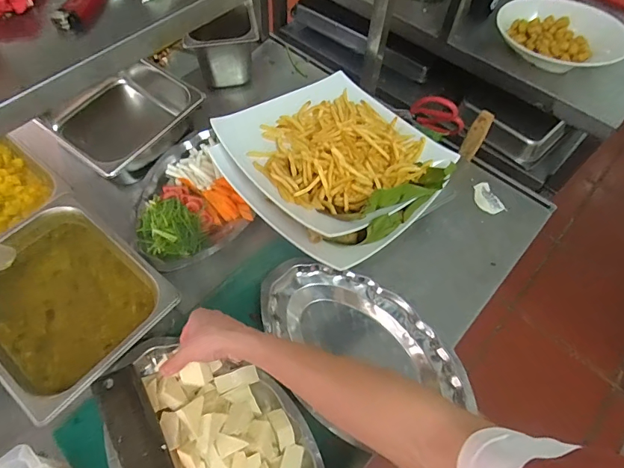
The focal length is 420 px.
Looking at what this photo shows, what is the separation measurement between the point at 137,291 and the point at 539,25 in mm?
1451

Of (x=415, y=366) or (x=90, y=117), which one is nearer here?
(x=415, y=366)

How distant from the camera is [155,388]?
60.9 cm

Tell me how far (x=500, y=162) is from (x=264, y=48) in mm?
884

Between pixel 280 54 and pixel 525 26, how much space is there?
0.814 metres

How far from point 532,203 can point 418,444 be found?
73.8 centimetres

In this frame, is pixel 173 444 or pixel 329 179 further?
pixel 329 179

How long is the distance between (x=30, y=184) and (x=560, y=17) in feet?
5.249

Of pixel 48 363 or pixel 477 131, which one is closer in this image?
pixel 48 363

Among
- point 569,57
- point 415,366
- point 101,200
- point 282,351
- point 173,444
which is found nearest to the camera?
point 282,351

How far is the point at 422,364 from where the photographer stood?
0.711 metres

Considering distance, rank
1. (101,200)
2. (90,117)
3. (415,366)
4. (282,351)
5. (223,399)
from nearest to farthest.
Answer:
(282,351) → (223,399) → (415,366) → (101,200) → (90,117)

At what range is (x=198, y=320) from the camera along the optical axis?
0.560m

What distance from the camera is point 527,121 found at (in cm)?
144.6

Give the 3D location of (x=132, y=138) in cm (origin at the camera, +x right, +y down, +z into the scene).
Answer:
(-50.3, -26.7, 116.0)

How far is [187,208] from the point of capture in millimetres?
838

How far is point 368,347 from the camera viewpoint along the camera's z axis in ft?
2.400

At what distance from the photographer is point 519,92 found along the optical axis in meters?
1.332

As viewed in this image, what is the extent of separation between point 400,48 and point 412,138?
36.67 inches

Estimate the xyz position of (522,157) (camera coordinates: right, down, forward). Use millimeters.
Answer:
(730, -266, 1479)

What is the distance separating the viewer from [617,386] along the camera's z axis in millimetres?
1733

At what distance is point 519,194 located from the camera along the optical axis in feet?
3.155

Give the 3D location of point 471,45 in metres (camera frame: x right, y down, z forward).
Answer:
(0.578, -0.683, 1.545)
